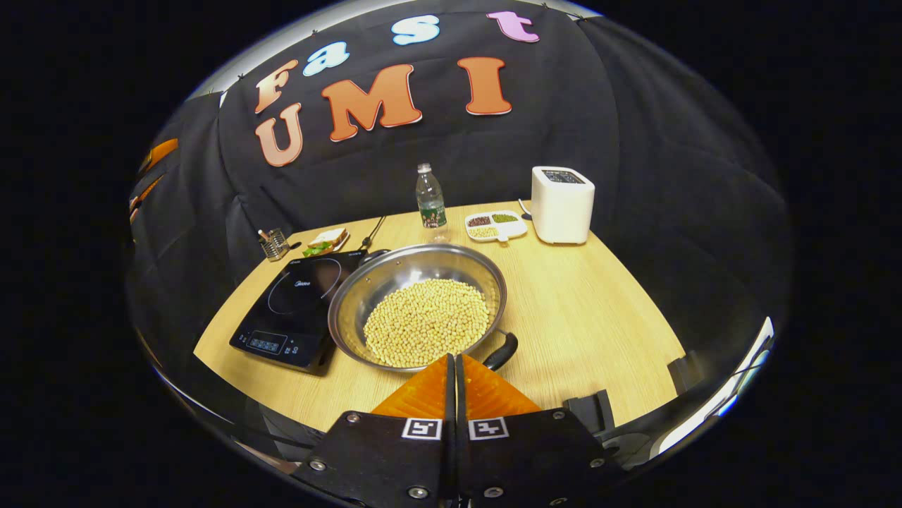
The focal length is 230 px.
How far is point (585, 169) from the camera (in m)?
0.681
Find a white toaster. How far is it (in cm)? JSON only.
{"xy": [561, 188], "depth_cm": 40.1}
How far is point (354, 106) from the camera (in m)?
0.548
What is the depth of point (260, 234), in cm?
54.6
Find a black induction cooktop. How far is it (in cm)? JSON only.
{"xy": [283, 329], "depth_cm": 29.6}
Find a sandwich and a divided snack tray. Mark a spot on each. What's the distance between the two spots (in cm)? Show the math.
Sandwich: at (330, 240), depth ≈ 59.3 cm
Divided snack tray: at (511, 228), depth ≈ 55.1 cm
Gap across the image ≈ 51.1 cm
Depth gap = 59.3 − 55.1 = 4.2 cm
Total distance = √(gap across the image² + depth gap²) = √(51.1² + 4.2²) = 51.3 cm
